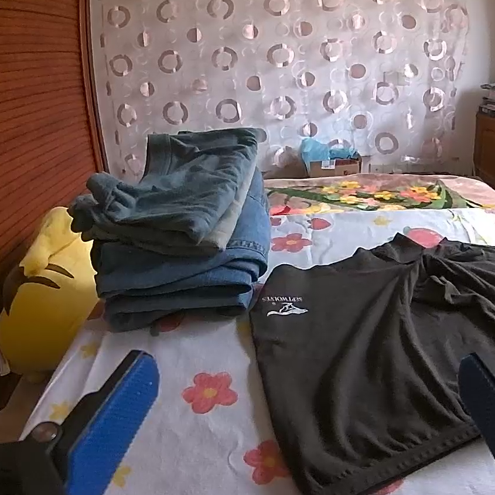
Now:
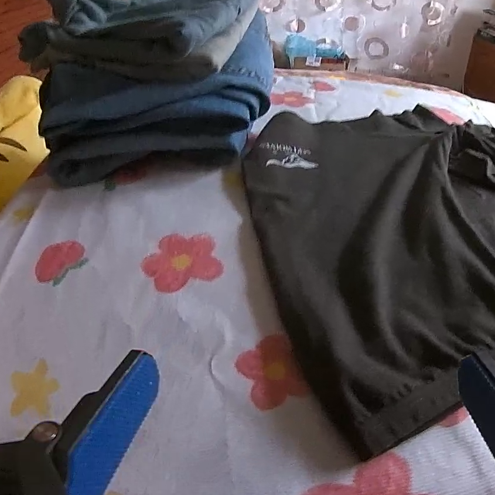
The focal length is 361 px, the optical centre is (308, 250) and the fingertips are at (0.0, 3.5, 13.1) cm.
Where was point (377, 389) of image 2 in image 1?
[327, 473]
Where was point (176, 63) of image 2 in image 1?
[193, 246]
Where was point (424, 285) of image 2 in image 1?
[376, 401]
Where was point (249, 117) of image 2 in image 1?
[251, 281]
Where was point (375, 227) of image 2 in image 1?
[343, 361]
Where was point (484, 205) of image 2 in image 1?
[441, 326]
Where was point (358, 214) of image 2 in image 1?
[335, 348]
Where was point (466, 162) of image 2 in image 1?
[429, 288]
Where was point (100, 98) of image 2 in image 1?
[141, 272]
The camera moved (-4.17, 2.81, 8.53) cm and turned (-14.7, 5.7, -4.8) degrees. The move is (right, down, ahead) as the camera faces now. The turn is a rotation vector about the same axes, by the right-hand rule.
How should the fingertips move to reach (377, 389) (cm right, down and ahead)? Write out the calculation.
Same point in image 1: (327, 473)
Lens distortion: significant, but it mostly cancels in the depth
Without the rotation = (327, 473) rotated by (14.7, -5.7, 4.8) degrees = (278, 360)
Parallax in x = 278 - 377 = -99 px
Pixels from centre = 278 - 308 = -30 px
Depth = (focal length * move right - pixels from centre * move ahead) / parallax = (361 * (-4.17) - (-30) * 8.53) / (-99) = (-1505.37 - (-255.9)) / (-99) = -1249.47 / (-99) = 12.6 cm
Right of the camera ~ 2.5 cm
Down from the camera ~ 5.2 cm
Offset = (right, down, depth) - fingertips = (2.5, 5.2, 12.6) - (0.0, 3.5, 13.1) = (2.5, 1.7, -0.5) cm
Is that point where the fingertips would close? maybe
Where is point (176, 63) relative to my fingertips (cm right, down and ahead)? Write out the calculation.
Same point in image 1: (193, 246)
Lens distortion: too large to triangulate
Depth ~ 19.2 cm
Right of the camera ~ -8.3 cm
Down from the camera ~ -11.7 cm
Offset = (right, down, depth) - fingertips = (-8.3, -11.7, 19.2) - (0.0, 3.5, 13.1) = (-8.3, -15.2, 6.1) cm
Is that point where the fingertips would close? no
